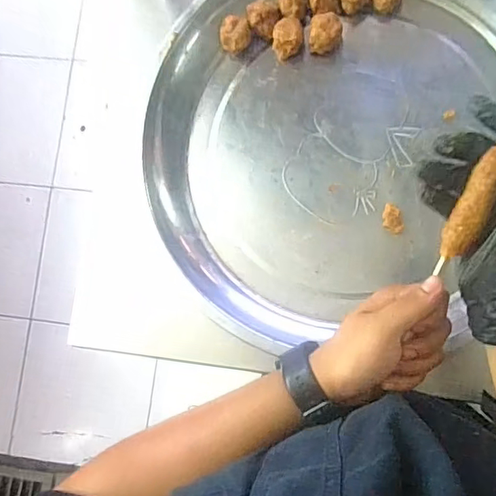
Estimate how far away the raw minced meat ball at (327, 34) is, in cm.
58.1
